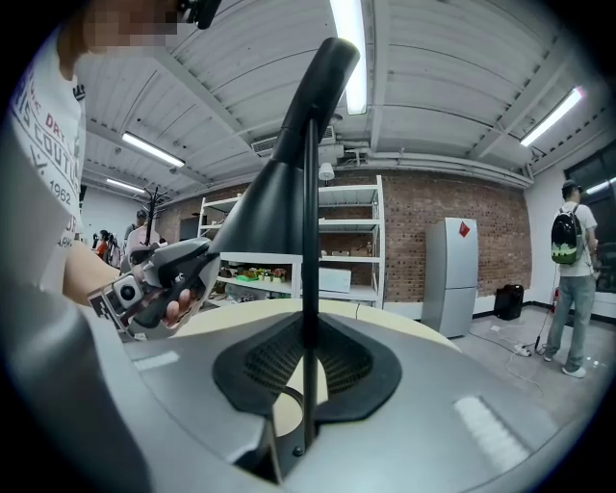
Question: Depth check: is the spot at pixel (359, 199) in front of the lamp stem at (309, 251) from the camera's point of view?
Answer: No

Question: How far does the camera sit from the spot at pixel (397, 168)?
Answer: 6.7 feet

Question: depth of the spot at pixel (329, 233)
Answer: 7.4 feet

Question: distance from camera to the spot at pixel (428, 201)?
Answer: 6.2 feet

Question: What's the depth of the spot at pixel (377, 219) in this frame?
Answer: 5.2 feet

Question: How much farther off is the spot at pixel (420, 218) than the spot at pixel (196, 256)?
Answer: 5.9 feet

